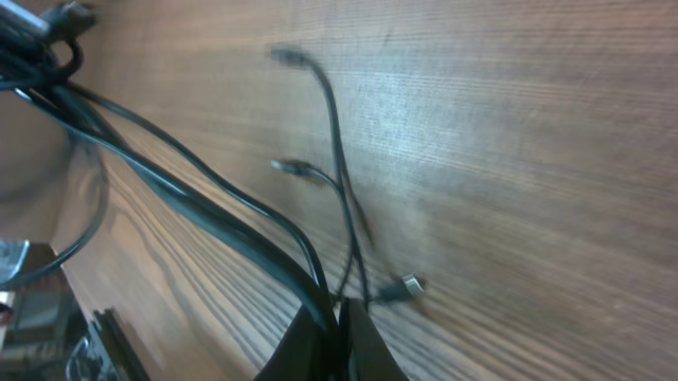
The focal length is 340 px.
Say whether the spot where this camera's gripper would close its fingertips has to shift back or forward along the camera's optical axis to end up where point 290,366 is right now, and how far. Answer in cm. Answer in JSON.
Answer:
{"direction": "back", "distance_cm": 3.7}

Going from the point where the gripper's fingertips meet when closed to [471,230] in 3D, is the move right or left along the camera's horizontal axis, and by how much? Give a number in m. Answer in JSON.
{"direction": "right", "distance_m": 0.067}

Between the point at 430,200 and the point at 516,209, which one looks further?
the point at 430,200

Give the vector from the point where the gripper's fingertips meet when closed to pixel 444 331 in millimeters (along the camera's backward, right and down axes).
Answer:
(-75, 54, 36)

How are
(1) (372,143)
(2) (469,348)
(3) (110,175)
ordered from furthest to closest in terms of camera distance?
(3) (110,175) → (1) (372,143) → (2) (469,348)

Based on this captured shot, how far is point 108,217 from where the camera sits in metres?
0.51

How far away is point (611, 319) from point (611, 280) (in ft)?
0.05

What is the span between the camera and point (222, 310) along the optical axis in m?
0.29

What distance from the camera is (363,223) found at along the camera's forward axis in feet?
0.69

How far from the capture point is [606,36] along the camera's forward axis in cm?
14.5

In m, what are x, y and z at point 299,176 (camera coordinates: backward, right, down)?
(-0.254, -0.027, -0.010)

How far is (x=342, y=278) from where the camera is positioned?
21.5 cm

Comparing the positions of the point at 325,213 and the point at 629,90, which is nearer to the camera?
the point at 629,90

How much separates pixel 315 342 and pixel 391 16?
0.21 metres

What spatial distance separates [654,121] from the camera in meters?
0.13

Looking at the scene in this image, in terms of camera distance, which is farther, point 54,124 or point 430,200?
point 54,124

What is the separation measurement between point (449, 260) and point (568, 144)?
0.07 m

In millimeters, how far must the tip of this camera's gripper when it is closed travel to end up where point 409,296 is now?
101

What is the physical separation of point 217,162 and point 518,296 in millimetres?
275

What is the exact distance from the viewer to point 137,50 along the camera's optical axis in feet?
1.75

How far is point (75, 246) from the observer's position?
0.59m

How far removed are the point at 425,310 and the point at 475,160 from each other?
0.08 m

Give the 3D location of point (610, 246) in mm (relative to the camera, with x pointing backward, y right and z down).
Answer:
(-133, 108, 22)

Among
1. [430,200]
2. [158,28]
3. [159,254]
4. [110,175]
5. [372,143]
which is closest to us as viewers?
[430,200]

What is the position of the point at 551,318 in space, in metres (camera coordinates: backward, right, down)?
(-0.142, 0.090, 0.054)

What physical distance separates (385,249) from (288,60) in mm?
178

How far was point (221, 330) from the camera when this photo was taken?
287mm
